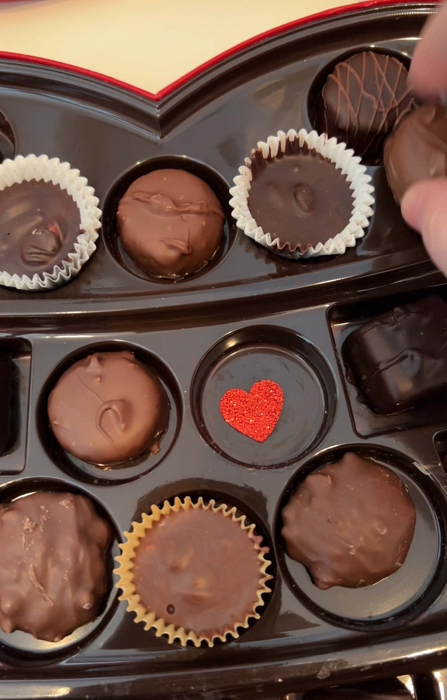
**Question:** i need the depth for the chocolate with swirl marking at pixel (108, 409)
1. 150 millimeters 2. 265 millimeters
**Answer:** 1. 150 millimeters

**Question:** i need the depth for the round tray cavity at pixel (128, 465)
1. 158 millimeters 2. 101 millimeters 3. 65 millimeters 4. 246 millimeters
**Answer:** 1. 158 millimeters

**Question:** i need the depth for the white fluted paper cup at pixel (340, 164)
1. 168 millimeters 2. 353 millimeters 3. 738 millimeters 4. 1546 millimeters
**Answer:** 1. 168 millimeters

